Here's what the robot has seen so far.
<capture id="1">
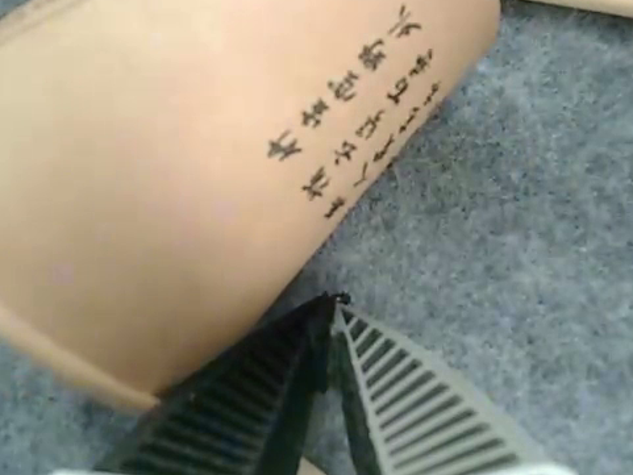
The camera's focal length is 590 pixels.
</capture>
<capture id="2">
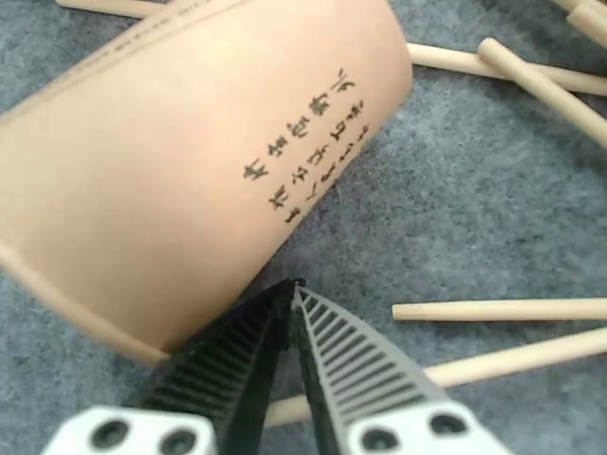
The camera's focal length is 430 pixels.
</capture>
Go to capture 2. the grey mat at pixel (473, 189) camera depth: 131 mm
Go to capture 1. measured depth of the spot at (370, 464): 88 mm
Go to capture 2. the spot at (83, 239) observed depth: 76 mm
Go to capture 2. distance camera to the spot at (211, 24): 82 mm
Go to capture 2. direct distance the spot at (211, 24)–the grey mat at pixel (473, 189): 89 mm
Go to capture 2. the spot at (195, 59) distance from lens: 81 mm
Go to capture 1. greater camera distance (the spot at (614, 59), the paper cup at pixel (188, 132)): the spot at (614, 59)
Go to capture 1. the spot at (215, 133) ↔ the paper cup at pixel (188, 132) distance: 3 mm
